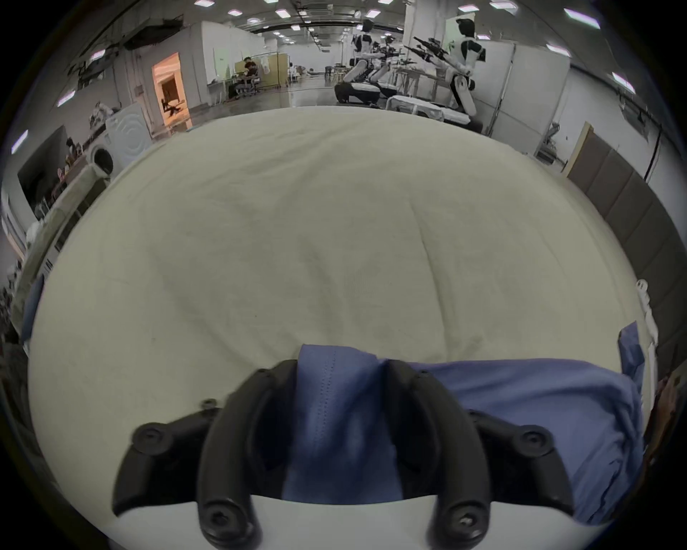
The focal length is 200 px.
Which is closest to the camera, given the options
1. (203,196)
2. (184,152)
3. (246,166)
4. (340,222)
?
(340,222)

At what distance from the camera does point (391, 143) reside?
29.1 centimetres

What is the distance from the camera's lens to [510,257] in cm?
15.5

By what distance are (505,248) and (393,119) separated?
461mm

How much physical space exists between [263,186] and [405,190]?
6.03 inches

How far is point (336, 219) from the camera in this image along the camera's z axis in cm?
16.7

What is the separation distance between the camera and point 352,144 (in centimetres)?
27.3

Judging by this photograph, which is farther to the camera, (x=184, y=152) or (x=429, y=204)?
(x=184, y=152)

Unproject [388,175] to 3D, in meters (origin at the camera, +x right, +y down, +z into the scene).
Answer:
(0.052, -0.117, 0.217)

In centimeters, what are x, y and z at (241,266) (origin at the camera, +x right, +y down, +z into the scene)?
(-7.7, -0.7, 14.0)

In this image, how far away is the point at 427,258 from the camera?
0.489 feet

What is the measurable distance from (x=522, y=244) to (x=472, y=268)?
0.102 meters

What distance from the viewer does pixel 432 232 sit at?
0.539 ft

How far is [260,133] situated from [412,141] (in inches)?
11.56

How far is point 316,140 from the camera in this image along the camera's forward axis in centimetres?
28.0

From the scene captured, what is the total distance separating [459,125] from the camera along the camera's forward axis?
4.865 feet

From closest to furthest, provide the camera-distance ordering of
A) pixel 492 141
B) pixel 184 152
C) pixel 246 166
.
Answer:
1. pixel 246 166
2. pixel 184 152
3. pixel 492 141

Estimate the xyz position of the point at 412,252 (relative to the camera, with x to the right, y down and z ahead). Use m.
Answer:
(0.054, -0.018, 0.152)

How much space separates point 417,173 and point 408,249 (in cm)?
13.7

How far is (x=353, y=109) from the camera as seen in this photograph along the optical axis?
0.468m

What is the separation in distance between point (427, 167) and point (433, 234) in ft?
0.479

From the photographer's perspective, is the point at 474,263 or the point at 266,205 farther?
the point at 266,205

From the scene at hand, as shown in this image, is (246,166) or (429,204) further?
(246,166)
